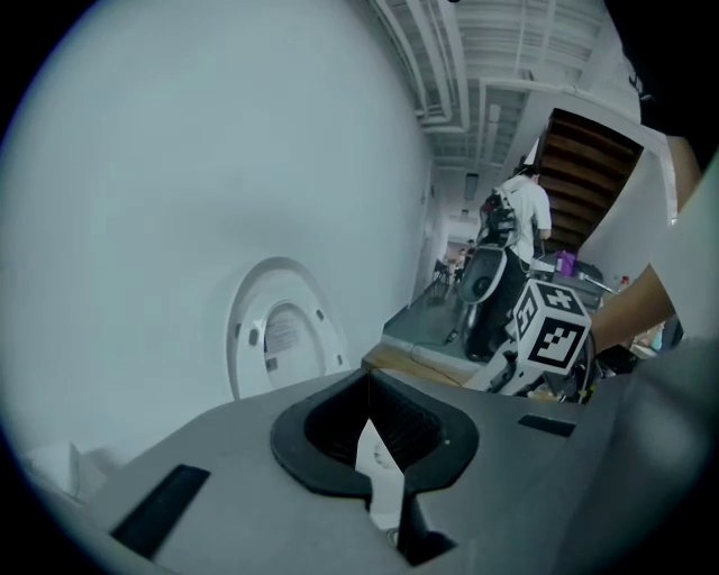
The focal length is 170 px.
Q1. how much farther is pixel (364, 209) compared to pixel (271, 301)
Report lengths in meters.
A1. 0.472 m

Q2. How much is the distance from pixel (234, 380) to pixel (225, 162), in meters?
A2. 0.538 m

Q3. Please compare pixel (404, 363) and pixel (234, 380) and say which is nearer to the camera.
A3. Pixel (234, 380)

